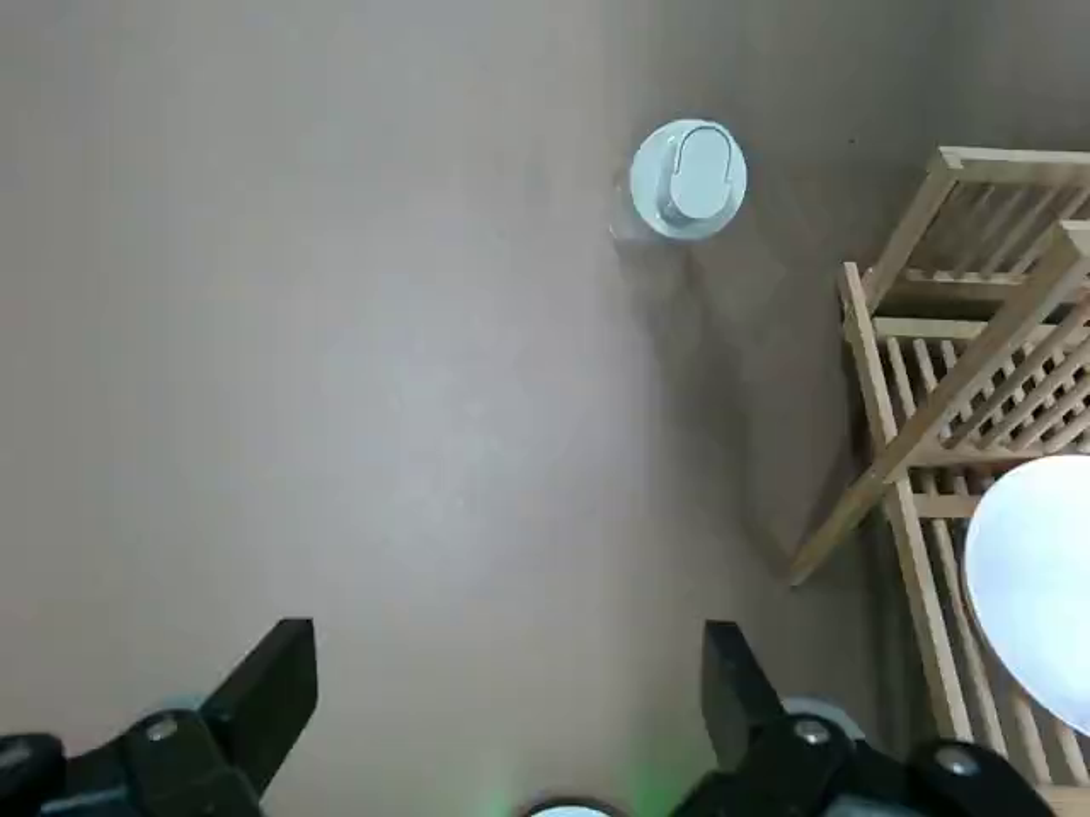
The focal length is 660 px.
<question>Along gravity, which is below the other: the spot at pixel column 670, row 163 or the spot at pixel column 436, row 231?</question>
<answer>spot at pixel column 436, row 231</answer>
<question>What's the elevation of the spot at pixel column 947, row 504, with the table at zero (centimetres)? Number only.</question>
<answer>14.9</answer>
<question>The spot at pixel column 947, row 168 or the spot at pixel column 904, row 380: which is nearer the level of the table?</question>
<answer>spot at pixel column 904, row 380</answer>
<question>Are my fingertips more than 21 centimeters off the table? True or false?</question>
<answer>true</answer>
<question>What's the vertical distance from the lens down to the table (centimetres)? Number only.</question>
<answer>59.3</answer>
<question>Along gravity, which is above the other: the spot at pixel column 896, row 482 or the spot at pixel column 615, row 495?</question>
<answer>spot at pixel column 896, row 482</answer>
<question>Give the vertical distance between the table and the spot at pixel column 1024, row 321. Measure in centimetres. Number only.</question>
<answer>25.2</answer>
